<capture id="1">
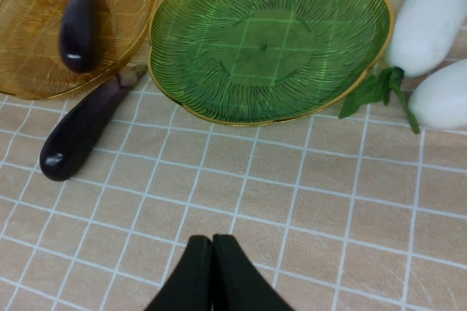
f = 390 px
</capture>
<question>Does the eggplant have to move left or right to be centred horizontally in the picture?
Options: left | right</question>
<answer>right</answer>
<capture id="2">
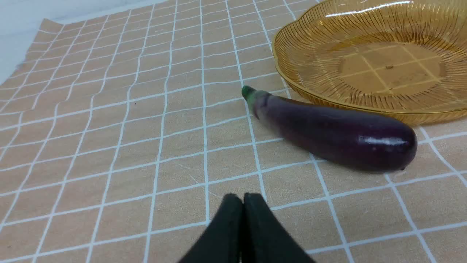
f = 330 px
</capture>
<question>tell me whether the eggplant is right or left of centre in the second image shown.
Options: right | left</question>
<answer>right</answer>
